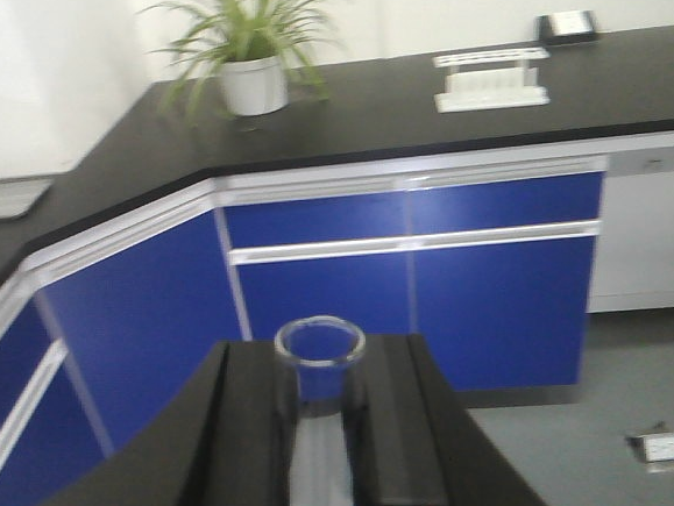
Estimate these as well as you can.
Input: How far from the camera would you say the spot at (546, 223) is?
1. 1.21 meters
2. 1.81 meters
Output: 1.
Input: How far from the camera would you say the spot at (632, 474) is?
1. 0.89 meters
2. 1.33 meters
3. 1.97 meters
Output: 2.
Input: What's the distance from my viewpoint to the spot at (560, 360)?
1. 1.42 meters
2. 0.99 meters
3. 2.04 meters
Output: 1.
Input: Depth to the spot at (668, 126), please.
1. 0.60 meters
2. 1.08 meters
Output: 2.
